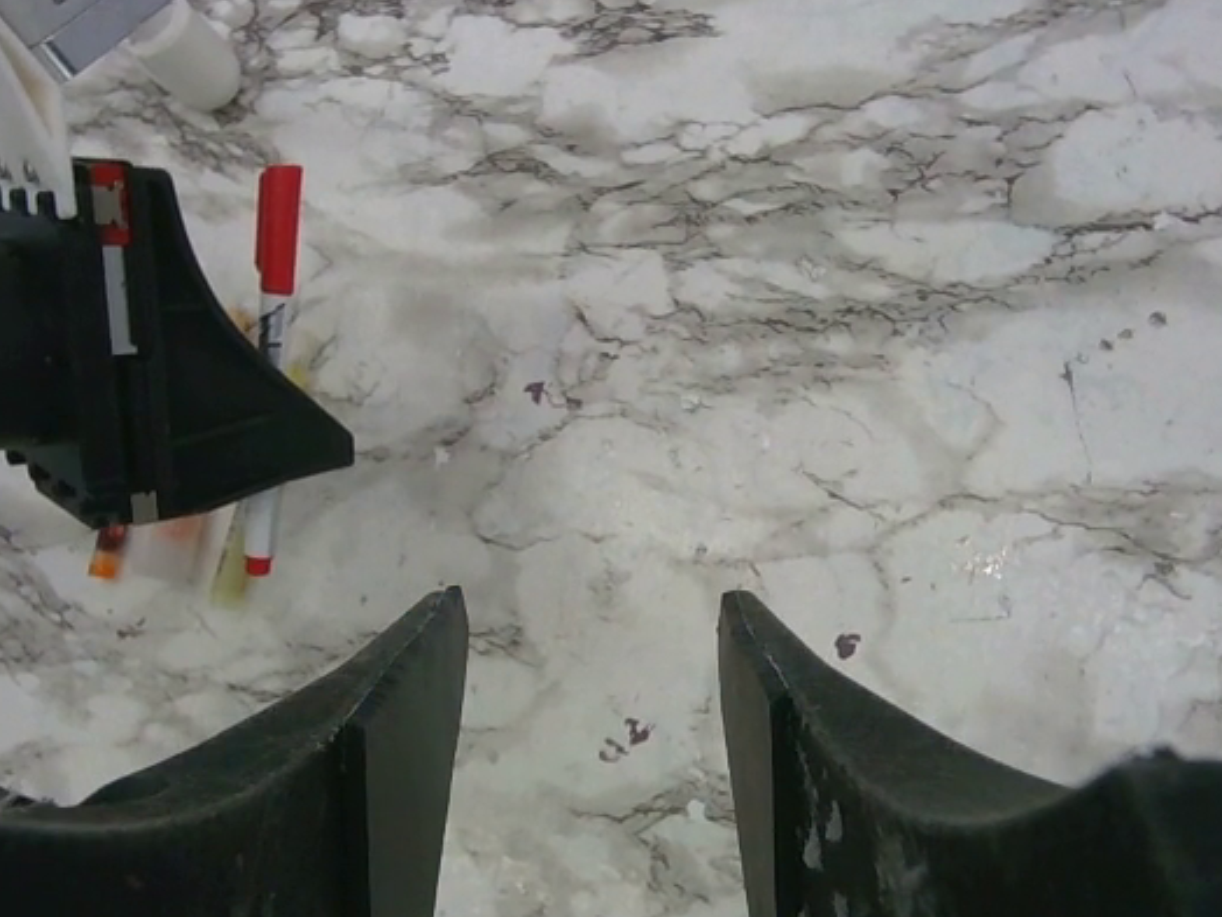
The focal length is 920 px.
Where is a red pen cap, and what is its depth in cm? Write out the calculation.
Position in the image: (278, 215)
Opposite edges: (273, 292), (281, 166)
Size in the image = √((281 - 273)² + (292 - 166)²) = 126 px
Real size ≈ 4.0 cm
Depth = focal length × real size / size in the image = 920 × 4.0 / 126 = 29.2 cm
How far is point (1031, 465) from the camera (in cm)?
31.1
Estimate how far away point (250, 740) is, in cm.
8.9
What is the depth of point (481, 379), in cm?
36.8
